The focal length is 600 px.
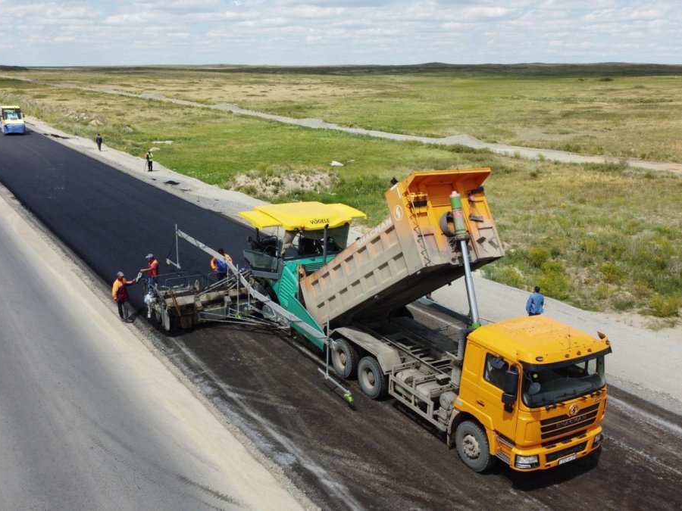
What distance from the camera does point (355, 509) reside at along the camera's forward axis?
8.90 meters

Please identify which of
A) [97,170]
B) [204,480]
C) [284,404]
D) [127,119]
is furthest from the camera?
[127,119]

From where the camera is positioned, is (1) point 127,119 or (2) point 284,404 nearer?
(2) point 284,404

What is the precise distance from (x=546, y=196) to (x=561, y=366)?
2716 cm

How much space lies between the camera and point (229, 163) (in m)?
44.5

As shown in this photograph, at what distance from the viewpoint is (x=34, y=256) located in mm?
20196

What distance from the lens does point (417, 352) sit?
1214cm

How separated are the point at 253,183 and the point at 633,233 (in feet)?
63.8

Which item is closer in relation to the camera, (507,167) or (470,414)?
(470,414)

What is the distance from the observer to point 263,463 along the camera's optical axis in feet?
32.6

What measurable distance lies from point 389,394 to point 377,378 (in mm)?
471

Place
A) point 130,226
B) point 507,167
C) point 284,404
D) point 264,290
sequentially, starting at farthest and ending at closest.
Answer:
point 507,167, point 130,226, point 264,290, point 284,404

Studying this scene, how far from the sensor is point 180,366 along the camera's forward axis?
13.3 m

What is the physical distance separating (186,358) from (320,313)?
3.37m

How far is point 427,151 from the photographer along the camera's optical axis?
54.7m

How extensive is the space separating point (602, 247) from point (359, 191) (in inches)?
605

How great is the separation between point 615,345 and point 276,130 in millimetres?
57206

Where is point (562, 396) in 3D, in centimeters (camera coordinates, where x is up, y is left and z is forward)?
(-207, -324, 904)

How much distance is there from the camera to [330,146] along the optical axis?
185 ft

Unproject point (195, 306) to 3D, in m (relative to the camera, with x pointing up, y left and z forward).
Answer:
(-1.28, 3.63, 14.89)

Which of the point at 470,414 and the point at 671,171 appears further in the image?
the point at 671,171

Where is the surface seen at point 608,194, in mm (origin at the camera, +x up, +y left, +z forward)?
(3459, -15024, 34876)

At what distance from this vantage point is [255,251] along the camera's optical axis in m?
14.7
